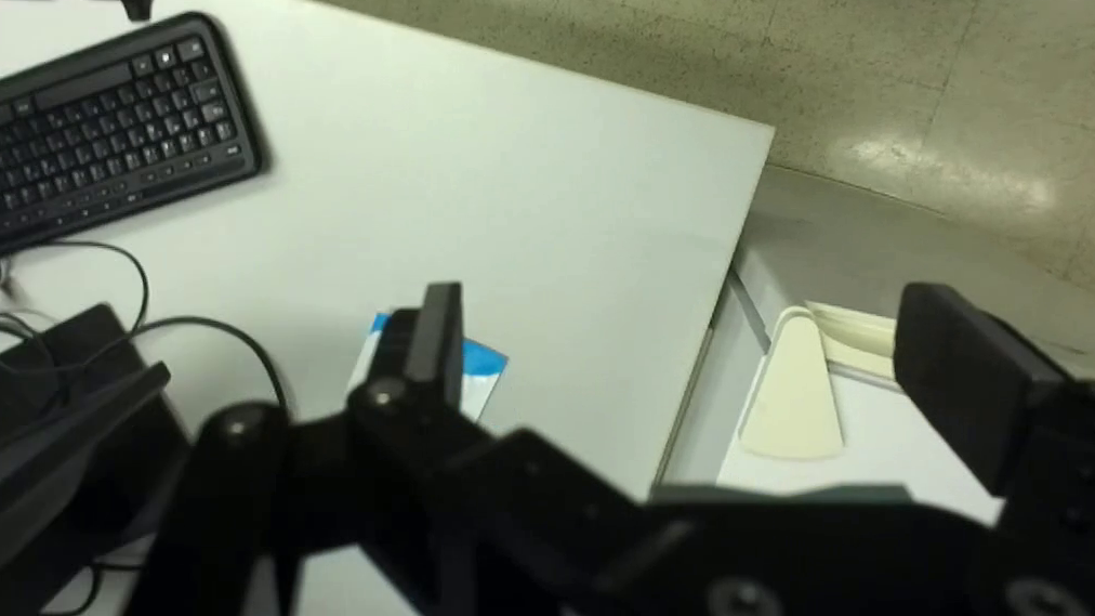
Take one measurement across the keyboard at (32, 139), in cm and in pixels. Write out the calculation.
True span ~ 15.7 cm
Edges: (11, 76), (65, 234)
Span in the image = sqrt((65 - 11)**2 + (234 - 76)**2) = 167 px
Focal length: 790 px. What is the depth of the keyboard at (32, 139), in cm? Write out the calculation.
Distance = focal length * true span / span in the image = 790 * 15.7 / 167 = 74.3 cm
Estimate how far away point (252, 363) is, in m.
0.837
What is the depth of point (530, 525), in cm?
8.4
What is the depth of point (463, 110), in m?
0.757
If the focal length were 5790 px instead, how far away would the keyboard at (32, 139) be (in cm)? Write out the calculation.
Distance = focal length * true span / span in the image = 5790 * 15.7 / 167 = 544.3 cm
